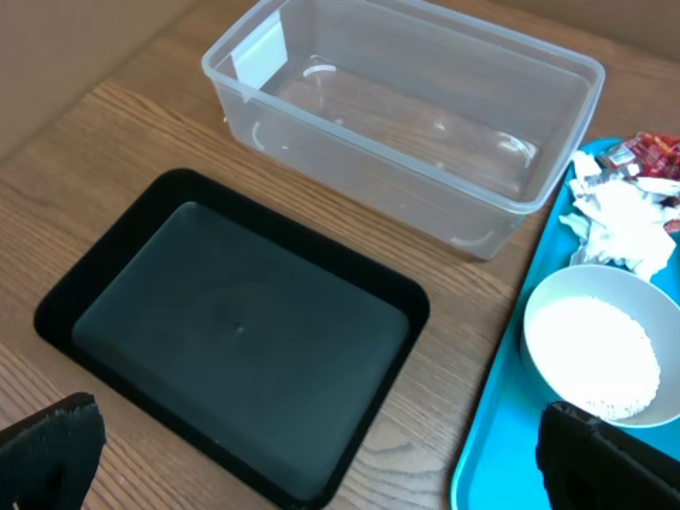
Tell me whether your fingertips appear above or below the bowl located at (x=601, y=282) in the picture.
below

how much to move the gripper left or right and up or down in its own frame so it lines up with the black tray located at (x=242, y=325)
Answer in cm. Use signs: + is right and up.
-6.7, -15.2

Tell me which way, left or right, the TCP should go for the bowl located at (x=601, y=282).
right

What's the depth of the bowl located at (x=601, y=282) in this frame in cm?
36.0

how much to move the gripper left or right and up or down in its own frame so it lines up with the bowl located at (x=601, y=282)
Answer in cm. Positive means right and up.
22.0, -10.5

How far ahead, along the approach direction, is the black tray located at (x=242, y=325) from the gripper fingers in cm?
25.4

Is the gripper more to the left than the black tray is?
no

